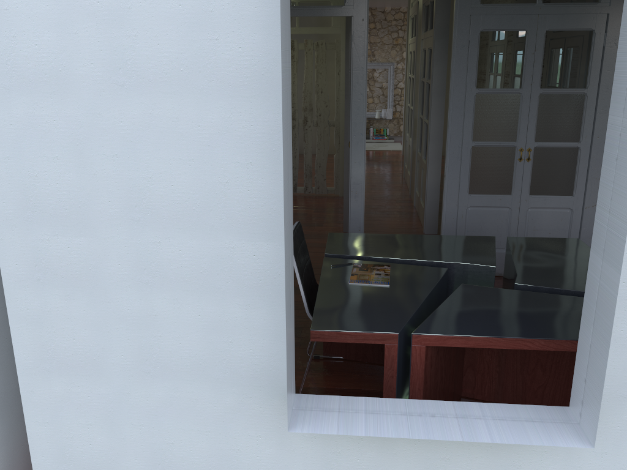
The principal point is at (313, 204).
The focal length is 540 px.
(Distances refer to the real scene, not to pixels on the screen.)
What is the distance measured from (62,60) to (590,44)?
3.97 metres

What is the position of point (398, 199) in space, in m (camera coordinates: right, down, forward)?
(1.16, -0.07, 7.41)

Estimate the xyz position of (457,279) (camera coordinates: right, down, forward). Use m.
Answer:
(0.87, 0.45, 3.29)

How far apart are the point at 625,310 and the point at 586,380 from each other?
261 millimetres

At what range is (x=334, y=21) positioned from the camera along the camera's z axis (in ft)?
23.0

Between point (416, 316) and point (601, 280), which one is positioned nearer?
point (601, 280)

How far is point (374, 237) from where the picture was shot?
3.73 metres

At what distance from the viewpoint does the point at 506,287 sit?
11.7 feet

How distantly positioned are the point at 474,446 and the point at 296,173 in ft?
19.3

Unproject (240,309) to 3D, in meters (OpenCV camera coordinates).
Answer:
(-0.25, 0.36, 1.87)

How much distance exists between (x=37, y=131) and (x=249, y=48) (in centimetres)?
76

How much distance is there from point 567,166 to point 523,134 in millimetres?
466

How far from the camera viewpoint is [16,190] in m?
1.83

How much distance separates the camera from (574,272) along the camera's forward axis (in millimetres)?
3102

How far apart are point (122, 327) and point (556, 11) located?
12.8ft

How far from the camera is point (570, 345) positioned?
2.36 metres

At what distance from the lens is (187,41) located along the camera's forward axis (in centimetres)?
166

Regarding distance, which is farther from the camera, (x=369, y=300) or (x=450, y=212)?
(x=450, y=212)

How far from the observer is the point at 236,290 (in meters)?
1.85

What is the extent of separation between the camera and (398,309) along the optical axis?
2649mm

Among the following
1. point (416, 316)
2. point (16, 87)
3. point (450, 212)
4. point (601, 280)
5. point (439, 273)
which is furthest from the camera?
point (450, 212)

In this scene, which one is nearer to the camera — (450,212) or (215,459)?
(215,459)

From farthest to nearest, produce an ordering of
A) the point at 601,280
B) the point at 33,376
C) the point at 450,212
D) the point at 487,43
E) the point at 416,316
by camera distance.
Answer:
the point at 450,212
the point at 487,43
the point at 416,316
the point at 33,376
the point at 601,280
